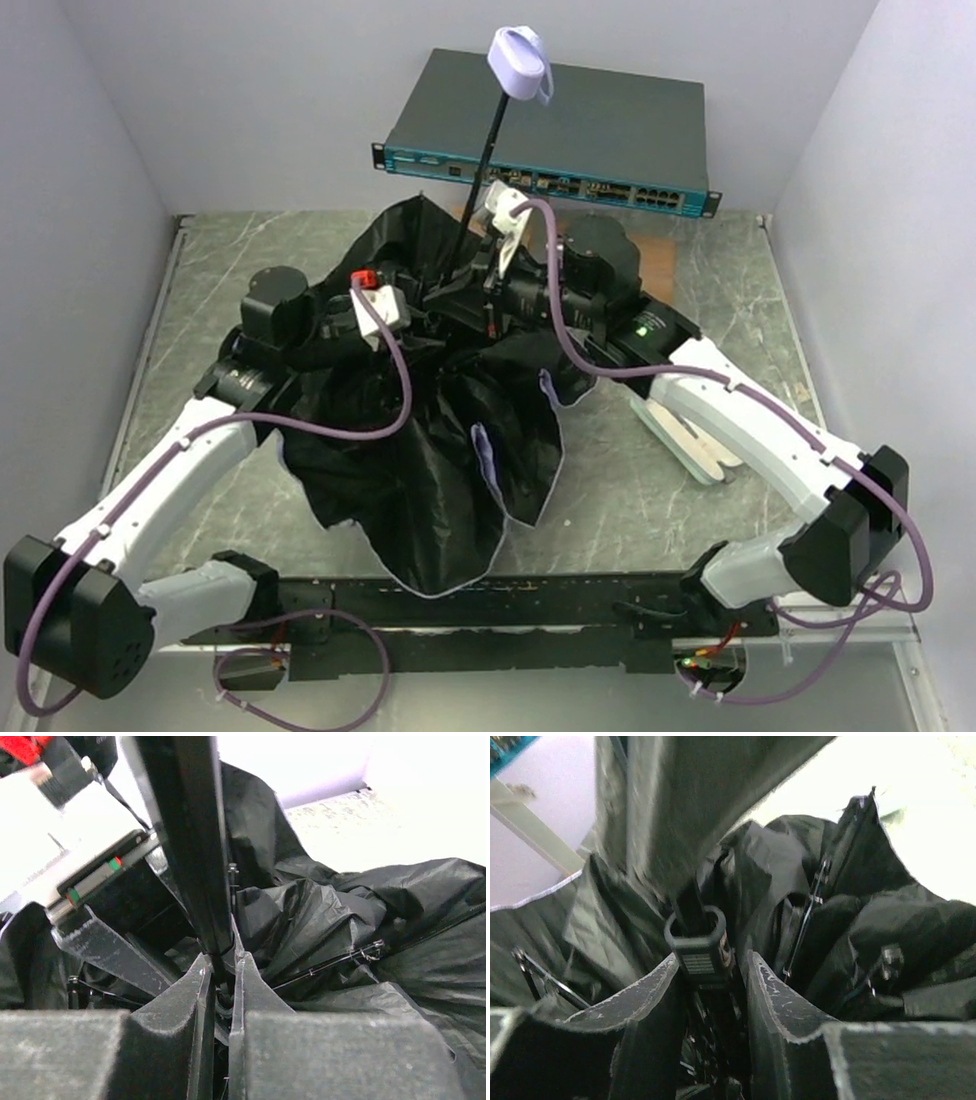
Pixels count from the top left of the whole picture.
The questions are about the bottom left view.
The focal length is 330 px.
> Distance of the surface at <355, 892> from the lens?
12.4 in.
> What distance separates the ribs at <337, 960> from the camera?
9.8 in.
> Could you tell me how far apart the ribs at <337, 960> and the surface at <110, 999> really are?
7.1 in.
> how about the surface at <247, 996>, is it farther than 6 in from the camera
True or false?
False.
